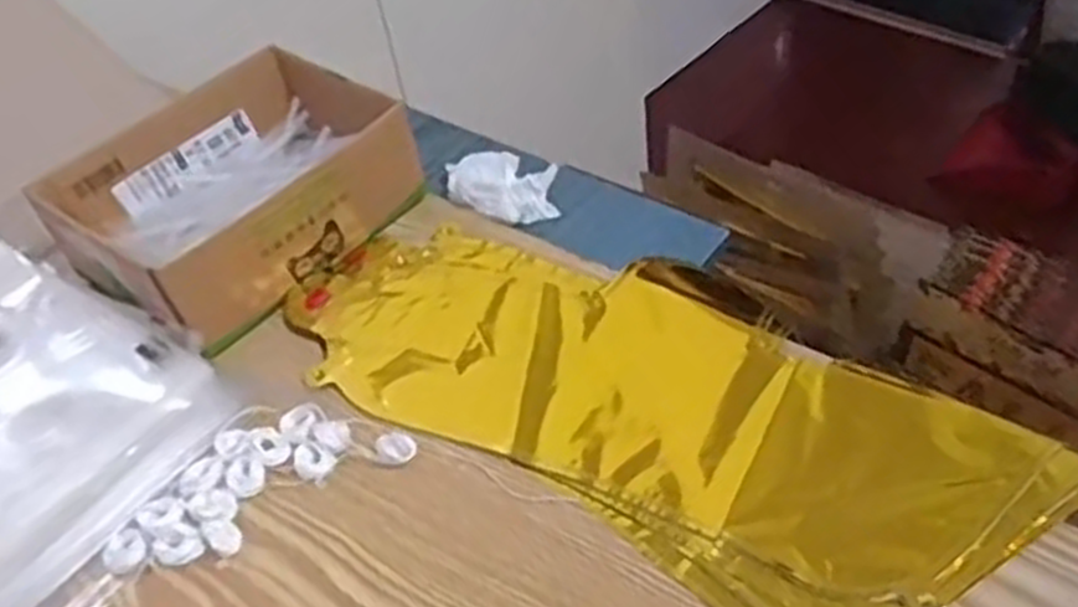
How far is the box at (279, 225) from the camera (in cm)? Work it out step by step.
Opposite edges: (94, 285), (400, 102)
Real size ≈ 22.0 cm
Size in pixels = √((400 - 94)² + (285 - 102)²) = 357 px
Focal length ≈ 1000 px
Distance from the camera = focal length · real size / size in pixels = 1000 · 22.0 / 357 = 61.6 cm
